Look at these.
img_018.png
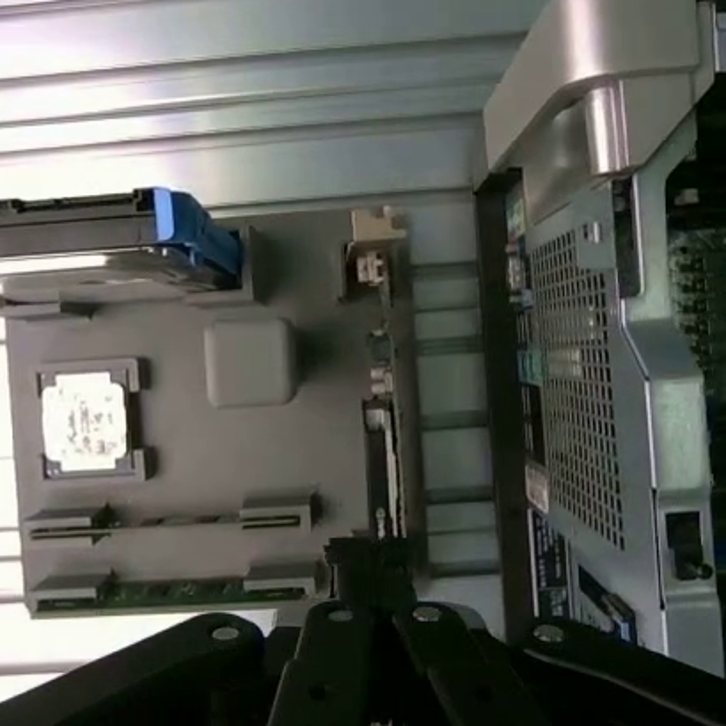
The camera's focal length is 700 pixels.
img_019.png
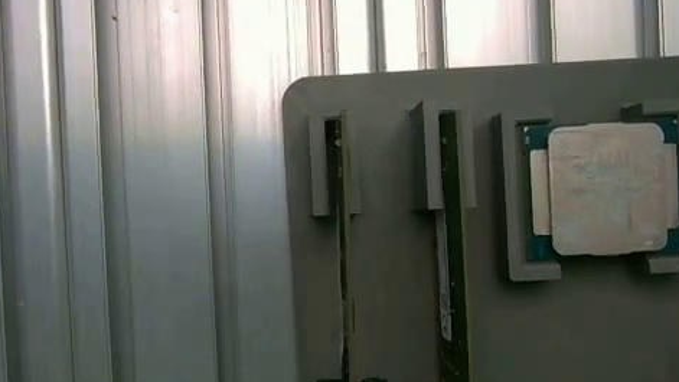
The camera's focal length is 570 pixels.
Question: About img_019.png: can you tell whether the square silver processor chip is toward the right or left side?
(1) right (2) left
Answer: 1

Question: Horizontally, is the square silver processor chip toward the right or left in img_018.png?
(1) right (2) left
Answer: 2

